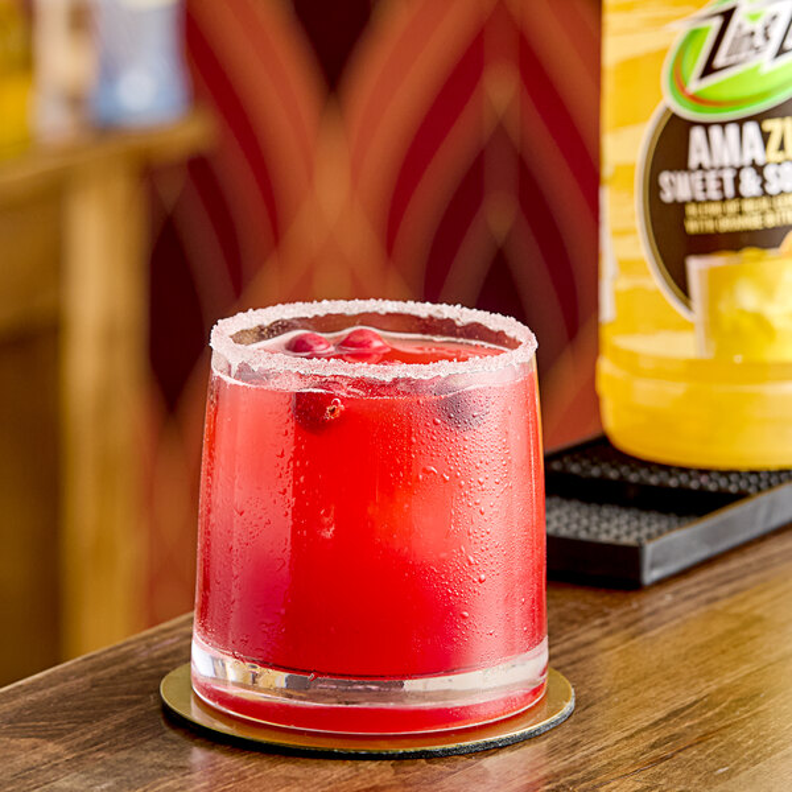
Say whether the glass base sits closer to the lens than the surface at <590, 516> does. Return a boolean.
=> true
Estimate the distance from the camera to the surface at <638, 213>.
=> Looks like 0.773 metres.
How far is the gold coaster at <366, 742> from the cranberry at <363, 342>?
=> About 0.101 metres, straight-line.
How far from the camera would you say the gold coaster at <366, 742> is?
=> I'd say 0.563 metres.
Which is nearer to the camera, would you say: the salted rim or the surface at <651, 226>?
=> Looks like the salted rim.
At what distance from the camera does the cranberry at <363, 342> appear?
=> Around 0.593 metres.
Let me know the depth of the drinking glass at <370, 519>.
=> Close to 0.557 metres.
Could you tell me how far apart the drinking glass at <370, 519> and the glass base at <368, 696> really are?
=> That's roughly 0.043 metres.
